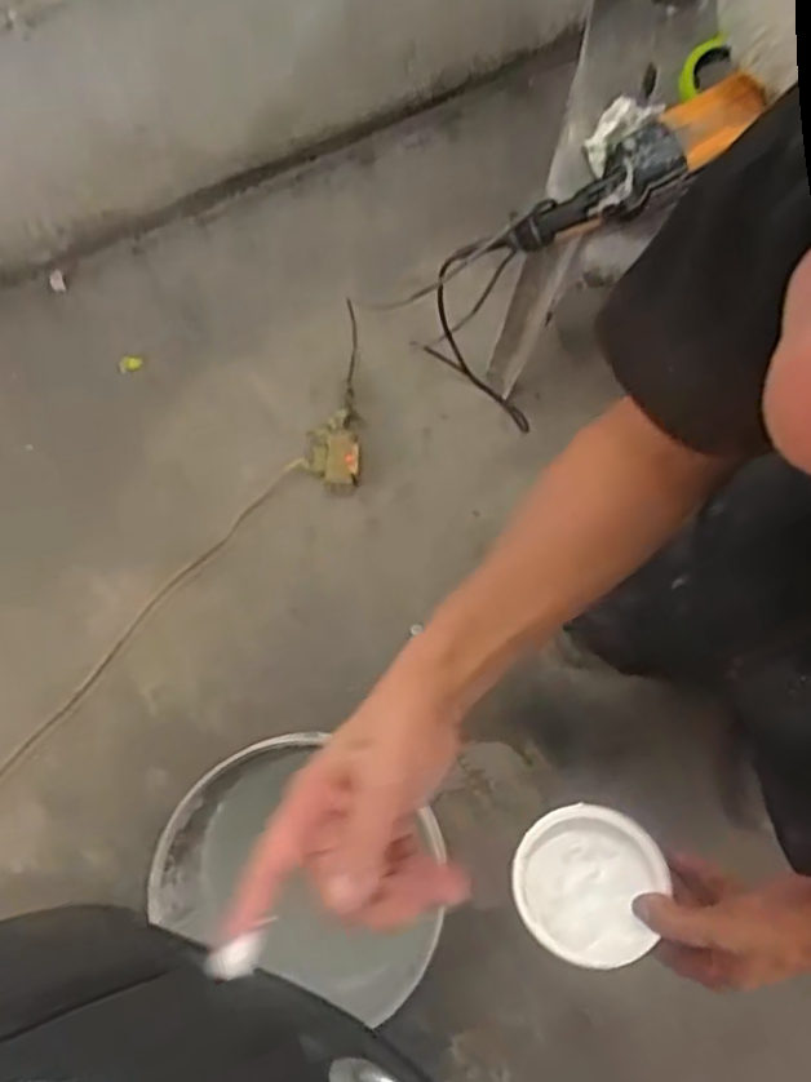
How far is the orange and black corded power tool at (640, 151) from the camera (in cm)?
79.2
